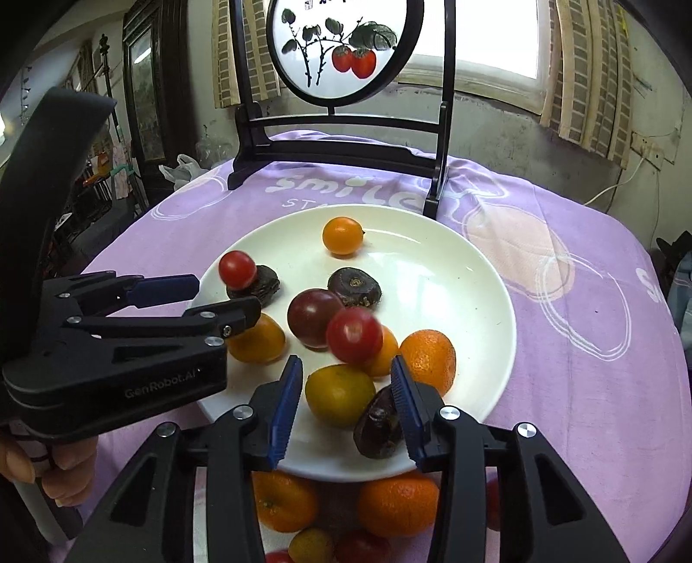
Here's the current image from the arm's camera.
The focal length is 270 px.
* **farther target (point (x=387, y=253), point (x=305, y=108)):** point (x=305, y=108)
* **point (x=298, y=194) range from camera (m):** 0.350
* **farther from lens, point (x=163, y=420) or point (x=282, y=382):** point (x=163, y=420)
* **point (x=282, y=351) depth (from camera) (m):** 0.181
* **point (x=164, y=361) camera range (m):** 0.069
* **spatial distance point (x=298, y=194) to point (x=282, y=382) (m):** 0.309
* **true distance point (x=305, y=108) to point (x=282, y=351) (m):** 1.105
